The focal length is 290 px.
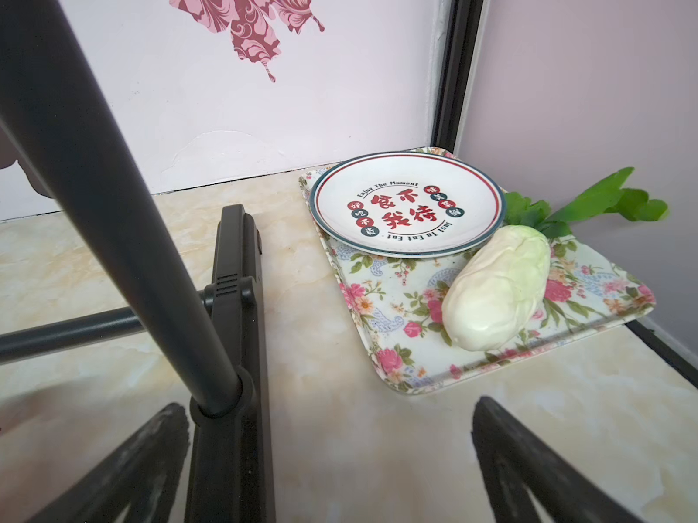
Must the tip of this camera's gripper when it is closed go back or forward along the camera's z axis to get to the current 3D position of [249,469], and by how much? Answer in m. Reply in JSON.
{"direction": "forward", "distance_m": 0.050}

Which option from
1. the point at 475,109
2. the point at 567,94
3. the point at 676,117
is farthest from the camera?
the point at 475,109

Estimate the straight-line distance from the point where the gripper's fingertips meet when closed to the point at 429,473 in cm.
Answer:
11.7

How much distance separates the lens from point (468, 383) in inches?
8.41

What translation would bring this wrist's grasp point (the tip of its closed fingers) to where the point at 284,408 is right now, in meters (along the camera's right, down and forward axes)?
(-0.039, 0.045, 0.103)

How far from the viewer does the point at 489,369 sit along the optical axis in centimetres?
21.0

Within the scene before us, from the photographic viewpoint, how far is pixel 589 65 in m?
0.294

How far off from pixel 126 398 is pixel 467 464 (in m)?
0.230

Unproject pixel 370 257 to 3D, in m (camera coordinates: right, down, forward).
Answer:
(0.020, -0.005, 0.296)

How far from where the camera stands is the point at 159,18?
0.341 metres

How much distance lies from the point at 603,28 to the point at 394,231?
25.2 cm

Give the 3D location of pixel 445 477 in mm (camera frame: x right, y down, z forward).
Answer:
(55, 115, 176)

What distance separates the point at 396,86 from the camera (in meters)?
0.470

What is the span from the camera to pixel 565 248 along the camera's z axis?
30.1 centimetres

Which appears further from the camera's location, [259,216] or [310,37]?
[310,37]

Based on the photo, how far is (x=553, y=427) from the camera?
194mm

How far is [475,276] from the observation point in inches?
9.12

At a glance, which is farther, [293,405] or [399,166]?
[399,166]

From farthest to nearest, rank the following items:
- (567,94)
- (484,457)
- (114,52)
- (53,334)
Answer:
(114,52) → (567,94) → (53,334) → (484,457)

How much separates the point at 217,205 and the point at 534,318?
37.8 cm

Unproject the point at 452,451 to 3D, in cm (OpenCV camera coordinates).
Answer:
(6.2, 10.7, 18.5)

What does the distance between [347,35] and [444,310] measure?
15.51 inches

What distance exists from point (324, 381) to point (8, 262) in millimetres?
390

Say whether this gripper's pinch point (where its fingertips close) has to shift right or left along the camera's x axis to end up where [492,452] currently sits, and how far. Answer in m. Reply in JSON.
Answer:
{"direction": "right", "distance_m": 0.050}

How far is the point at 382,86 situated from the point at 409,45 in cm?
6.3

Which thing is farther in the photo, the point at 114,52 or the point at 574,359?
the point at 114,52

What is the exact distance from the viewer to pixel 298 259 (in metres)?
0.304
